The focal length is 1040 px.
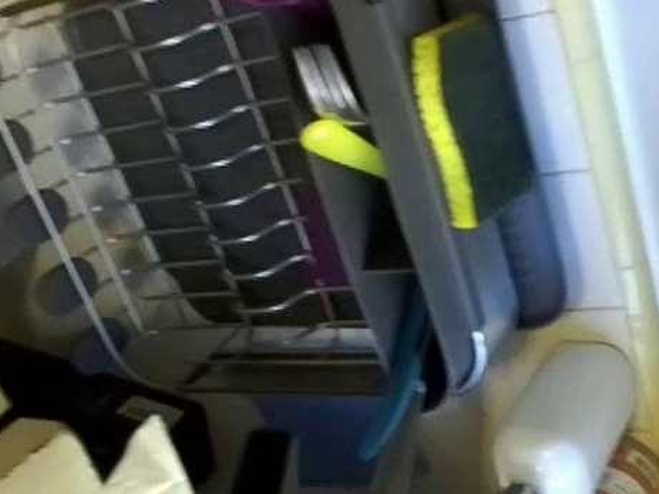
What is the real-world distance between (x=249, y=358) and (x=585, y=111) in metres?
0.34

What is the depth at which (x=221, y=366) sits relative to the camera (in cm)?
86.7

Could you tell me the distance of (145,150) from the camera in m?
0.85

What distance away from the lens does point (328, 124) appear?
1.955 feet

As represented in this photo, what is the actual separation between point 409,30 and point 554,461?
29.0 cm

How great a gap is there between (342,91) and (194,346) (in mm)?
382

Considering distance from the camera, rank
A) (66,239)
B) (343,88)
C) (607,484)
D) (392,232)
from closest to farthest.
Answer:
(343,88), (392,232), (607,484), (66,239)

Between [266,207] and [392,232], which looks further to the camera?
[266,207]

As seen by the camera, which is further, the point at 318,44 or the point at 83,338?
the point at 83,338

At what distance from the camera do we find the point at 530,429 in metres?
0.69

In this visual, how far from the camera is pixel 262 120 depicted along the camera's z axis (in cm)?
76.8

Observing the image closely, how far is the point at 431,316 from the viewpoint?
0.67 meters

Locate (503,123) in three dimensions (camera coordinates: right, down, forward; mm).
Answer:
(107, -75, 649)

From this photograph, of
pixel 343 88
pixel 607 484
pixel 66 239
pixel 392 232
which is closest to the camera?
pixel 343 88

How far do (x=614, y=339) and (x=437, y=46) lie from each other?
0.28 m

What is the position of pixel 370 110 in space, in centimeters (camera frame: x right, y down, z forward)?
(2.3, -7.5, 59.1)

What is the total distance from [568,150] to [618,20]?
88 millimetres

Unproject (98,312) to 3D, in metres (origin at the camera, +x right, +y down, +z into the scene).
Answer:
(-0.192, 0.056, 0.882)

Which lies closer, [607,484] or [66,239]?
[607,484]

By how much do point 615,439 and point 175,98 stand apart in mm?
409

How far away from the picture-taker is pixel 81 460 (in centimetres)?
55.9

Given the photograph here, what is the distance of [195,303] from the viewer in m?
0.91

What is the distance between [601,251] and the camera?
73.2 centimetres
